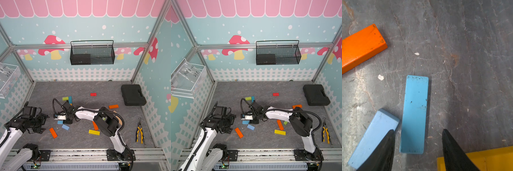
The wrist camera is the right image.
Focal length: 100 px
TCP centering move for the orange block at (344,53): left: 3 inches and up: 3 inches
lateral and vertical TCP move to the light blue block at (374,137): left: 2 inches and down: 1 inch
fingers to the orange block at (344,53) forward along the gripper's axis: 2 inches
